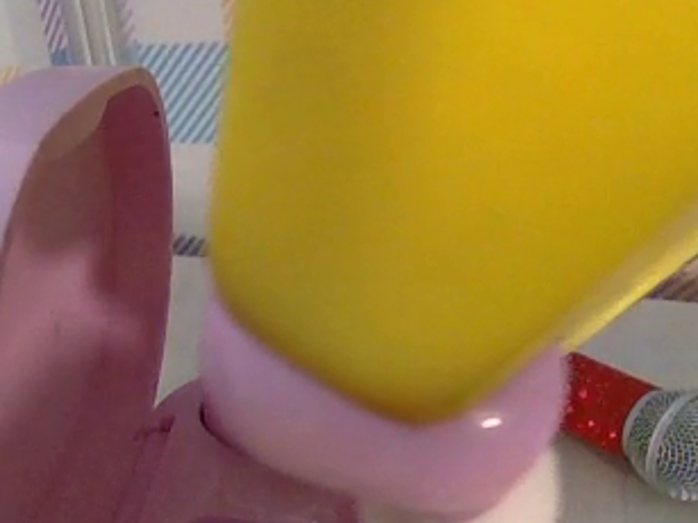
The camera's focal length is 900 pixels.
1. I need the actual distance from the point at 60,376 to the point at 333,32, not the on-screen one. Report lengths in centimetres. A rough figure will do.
They're about 5 cm apart.
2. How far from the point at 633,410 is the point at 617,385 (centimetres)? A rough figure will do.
Close to 2 cm.
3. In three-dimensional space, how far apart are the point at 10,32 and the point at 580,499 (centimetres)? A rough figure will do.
That's roughly 55 cm.
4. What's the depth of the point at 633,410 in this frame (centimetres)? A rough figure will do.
That's 42 cm.
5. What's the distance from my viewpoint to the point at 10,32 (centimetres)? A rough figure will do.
Its depth is about 70 cm.
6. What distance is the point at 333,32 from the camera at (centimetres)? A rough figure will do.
It's 4 cm away.
